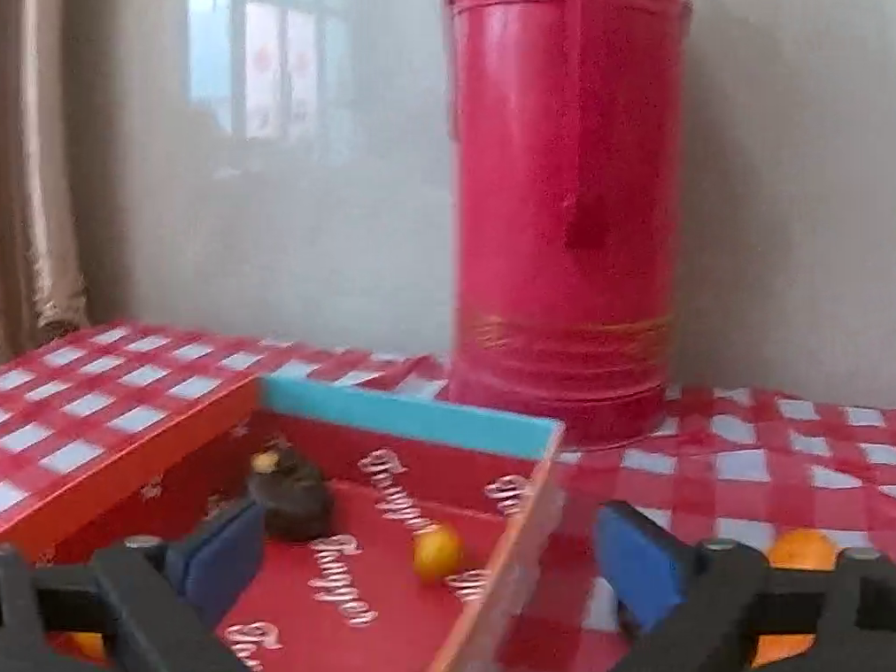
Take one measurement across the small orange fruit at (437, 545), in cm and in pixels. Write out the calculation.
Actual size ≈ 2.6 cm
Endpoints: (437, 523), (439, 583)
Apparent size = √((439 − 437)² + (583 − 523)²) = 60 px
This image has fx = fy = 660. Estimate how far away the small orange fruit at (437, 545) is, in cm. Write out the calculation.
Distance from the camera = focal length × actual size ÷ apparent size = 660 × 2.6 ÷ 60 = 28.6 cm
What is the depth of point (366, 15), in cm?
49.8
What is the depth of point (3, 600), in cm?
6.8
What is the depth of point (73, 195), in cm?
67.0
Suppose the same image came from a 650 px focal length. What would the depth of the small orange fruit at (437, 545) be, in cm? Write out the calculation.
Distance from the camera = focal length × actual size ÷ apparent size = 650 × 2.6 ÷ 60 = 28.2 cm
